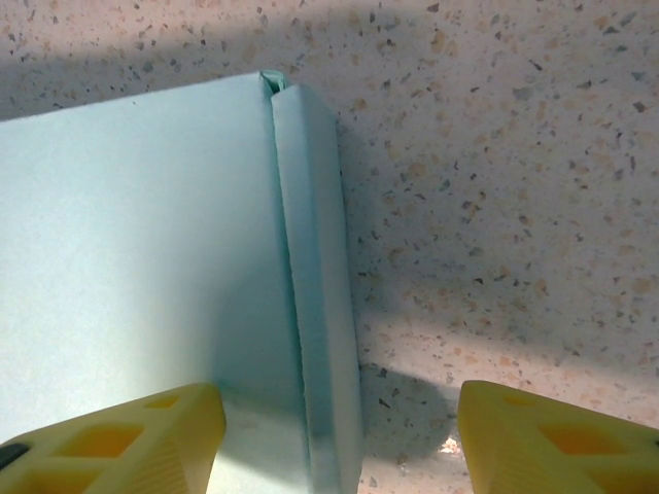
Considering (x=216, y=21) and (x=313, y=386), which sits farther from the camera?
(x=216, y=21)

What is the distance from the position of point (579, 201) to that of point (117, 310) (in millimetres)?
121

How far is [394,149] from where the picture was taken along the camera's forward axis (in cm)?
11.4

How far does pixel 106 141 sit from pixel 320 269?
2.23 inches

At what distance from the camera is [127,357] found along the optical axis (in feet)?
0.325

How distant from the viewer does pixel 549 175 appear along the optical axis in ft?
0.346

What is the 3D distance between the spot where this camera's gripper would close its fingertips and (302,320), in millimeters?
22

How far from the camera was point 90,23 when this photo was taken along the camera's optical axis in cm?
13.0

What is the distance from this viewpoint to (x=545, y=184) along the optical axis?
0.106 m

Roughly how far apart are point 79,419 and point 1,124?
0.072 m

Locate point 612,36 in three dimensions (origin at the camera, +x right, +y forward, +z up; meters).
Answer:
(0.069, 0.098, 0.053)

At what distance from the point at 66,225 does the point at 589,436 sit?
118 millimetres

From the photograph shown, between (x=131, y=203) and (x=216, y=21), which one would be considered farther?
(x=216, y=21)

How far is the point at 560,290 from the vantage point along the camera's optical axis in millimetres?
109

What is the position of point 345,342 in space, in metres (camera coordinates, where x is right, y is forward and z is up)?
(0.004, 0.108, -0.024)

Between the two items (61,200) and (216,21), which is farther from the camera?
(216,21)

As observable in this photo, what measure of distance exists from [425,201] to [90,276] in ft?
0.294

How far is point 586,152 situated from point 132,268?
11.7 cm

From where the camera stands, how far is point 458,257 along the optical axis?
114mm

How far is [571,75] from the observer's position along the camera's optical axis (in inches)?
3.97

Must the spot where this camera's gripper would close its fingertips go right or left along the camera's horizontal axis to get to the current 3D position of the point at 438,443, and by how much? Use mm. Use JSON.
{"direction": "right", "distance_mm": 32}

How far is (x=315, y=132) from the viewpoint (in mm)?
90

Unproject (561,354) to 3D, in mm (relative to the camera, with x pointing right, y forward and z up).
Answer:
(64, 111, -29)

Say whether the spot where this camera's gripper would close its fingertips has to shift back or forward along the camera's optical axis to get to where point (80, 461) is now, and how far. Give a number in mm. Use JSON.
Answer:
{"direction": "back", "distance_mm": 34}

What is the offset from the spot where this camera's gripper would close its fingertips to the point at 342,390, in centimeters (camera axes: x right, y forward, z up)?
(0.1, 0.6, 0.0)
